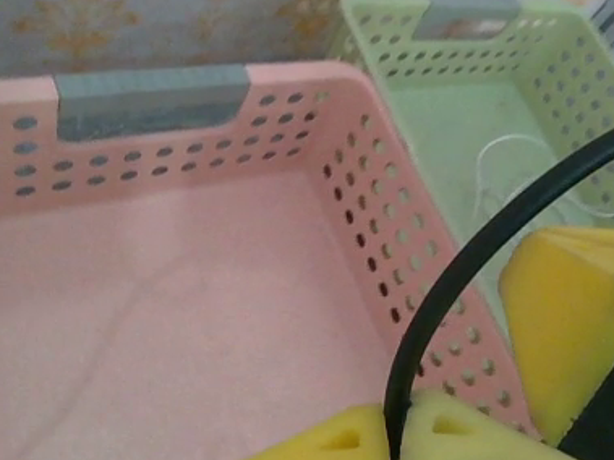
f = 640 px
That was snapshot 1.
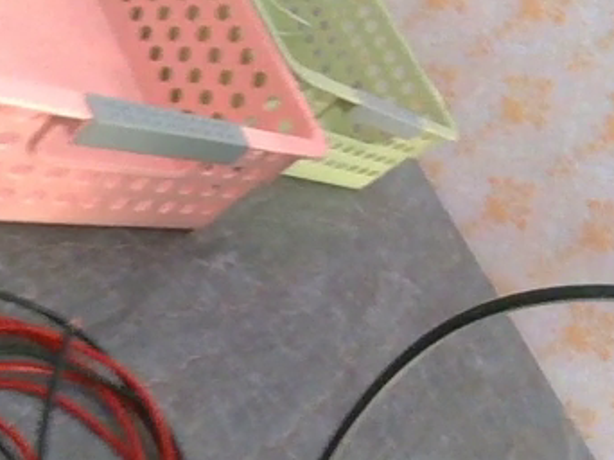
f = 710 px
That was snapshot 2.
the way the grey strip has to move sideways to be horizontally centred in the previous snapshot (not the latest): right.
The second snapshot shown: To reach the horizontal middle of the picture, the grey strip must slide right.
